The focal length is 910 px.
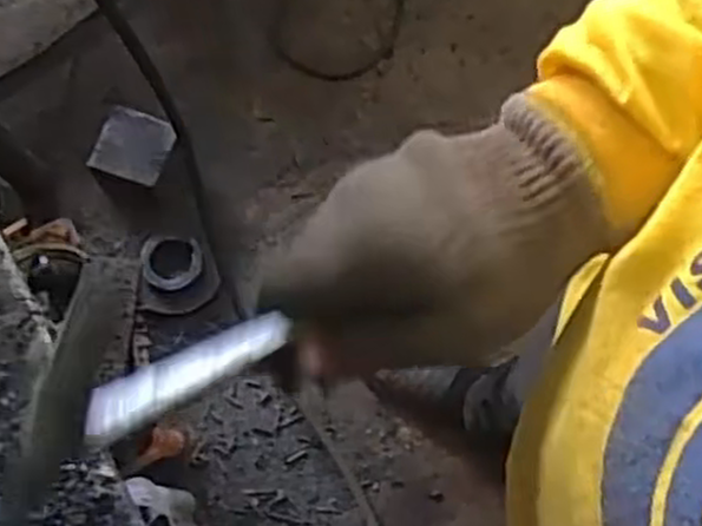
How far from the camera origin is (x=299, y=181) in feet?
4.35

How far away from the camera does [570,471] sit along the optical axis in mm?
295

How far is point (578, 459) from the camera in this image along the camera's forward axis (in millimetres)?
292

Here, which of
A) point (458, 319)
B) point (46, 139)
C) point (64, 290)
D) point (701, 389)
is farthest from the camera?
point (46, 139)

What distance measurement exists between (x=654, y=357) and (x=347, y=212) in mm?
113

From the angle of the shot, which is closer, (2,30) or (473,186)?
(473,186)

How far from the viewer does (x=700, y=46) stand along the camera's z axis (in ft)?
1.05

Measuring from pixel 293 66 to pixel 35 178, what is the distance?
0.41m

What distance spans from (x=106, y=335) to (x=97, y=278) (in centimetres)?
7.2

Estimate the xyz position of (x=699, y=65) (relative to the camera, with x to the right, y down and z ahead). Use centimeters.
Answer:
(12.0, -6.8, 31.8)

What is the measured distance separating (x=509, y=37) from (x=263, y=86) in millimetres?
385

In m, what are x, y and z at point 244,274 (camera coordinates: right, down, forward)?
(-0.147, 0.016, 1.263)

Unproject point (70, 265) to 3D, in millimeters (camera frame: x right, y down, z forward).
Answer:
(-344, 4, 1110)

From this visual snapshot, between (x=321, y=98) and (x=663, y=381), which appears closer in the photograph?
(x=663, y=381)

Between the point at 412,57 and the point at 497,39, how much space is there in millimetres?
134

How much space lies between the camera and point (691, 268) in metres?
0.28

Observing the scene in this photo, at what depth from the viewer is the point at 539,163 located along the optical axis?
331 mm

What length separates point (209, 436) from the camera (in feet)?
3.96

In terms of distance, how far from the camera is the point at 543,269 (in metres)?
0.32

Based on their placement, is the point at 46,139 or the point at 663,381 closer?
the point at 663,381

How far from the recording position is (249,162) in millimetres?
1324

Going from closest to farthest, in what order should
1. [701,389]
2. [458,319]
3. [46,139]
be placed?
[701,389] → [458,319] → [46,139]

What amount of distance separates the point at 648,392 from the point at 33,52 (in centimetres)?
130.9
